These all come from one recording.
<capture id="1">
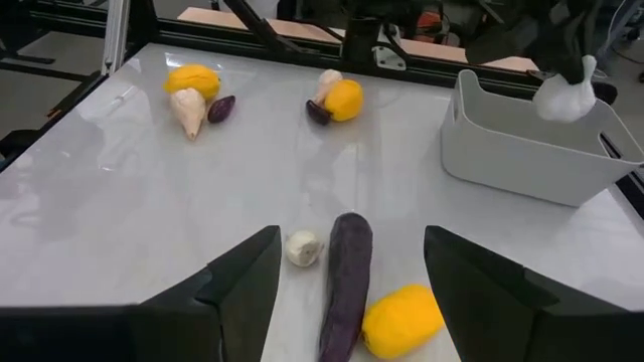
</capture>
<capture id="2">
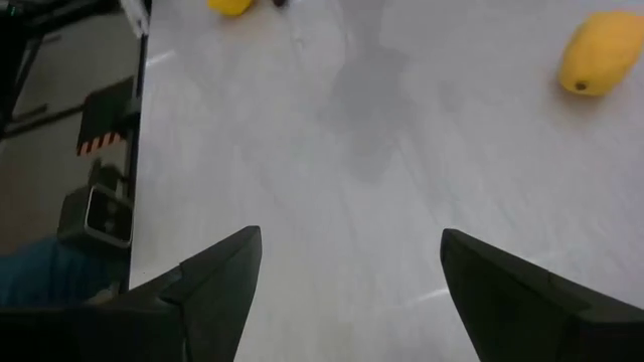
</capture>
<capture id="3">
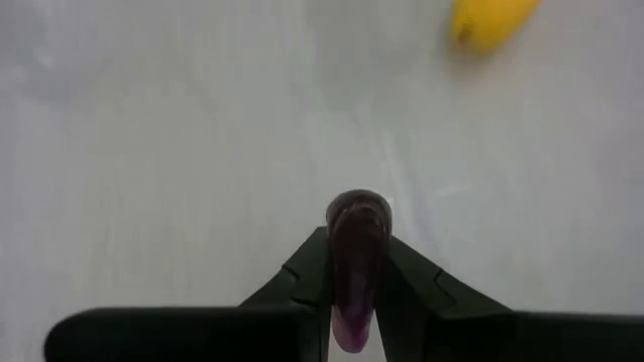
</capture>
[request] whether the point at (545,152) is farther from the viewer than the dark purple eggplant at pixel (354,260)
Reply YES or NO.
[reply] YES.
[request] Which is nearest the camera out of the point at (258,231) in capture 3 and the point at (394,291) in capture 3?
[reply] The point at (394,291) in capture 3.
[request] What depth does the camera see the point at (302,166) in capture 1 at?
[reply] Approximately 15.2 inches.
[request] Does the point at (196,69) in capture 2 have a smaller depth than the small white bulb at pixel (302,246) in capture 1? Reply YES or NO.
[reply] NO.
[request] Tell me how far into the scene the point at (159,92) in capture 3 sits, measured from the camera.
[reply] Approximately 8.0 inches.
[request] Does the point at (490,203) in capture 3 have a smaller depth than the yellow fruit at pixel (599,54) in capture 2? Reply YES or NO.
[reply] YES.
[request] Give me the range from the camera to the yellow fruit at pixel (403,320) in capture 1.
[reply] Approximately 9.1 inches.
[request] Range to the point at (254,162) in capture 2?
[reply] Approximately 11.4 inches.
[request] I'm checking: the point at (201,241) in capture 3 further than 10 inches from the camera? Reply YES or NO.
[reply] NO.
